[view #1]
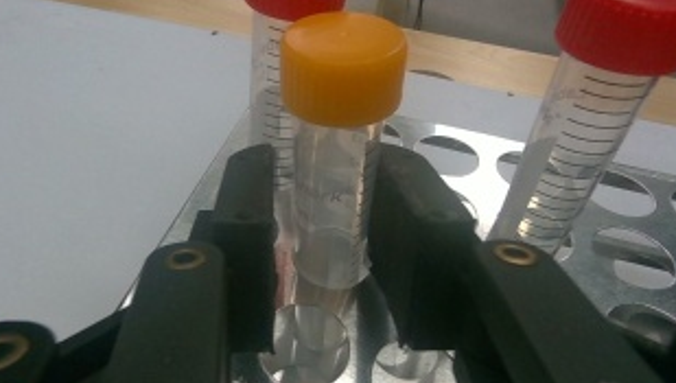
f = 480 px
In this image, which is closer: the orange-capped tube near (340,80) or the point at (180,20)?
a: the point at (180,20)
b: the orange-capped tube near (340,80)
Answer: b
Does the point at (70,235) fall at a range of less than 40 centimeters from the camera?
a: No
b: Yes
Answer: b
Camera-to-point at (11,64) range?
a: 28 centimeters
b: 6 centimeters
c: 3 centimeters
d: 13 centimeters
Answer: a
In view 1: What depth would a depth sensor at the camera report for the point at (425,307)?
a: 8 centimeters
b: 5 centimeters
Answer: a
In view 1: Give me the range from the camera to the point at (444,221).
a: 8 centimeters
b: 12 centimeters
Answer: a
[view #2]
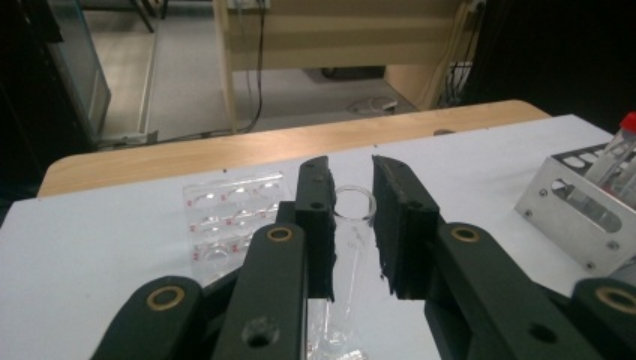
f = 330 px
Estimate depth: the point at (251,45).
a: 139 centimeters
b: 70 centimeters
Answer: a
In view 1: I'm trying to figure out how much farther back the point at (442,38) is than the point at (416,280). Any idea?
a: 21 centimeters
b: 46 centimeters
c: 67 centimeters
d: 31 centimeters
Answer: d
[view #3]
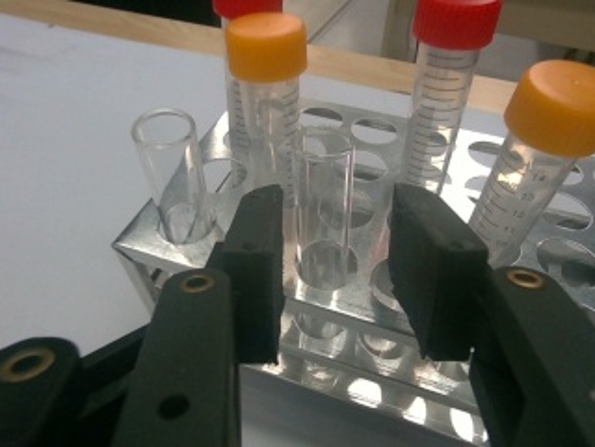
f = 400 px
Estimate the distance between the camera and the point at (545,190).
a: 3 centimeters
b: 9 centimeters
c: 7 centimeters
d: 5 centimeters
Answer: b
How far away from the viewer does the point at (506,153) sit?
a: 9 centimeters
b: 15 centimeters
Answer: a
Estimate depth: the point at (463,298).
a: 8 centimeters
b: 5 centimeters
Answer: a
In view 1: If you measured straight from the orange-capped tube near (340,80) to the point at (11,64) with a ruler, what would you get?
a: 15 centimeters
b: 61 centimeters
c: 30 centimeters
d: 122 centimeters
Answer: c
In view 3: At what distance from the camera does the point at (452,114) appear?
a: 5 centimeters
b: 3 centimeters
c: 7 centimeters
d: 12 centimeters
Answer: d
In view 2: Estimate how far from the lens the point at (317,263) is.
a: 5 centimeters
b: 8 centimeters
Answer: b
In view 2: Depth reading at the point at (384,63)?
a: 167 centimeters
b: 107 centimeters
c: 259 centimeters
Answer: a
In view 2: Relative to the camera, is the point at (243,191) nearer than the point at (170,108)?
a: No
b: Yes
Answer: b
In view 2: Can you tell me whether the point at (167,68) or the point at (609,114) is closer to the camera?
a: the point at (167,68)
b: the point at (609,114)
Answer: b
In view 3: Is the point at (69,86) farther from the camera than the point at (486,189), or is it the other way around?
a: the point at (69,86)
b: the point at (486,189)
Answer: a
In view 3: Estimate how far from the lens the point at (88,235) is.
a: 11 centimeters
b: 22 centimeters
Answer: b
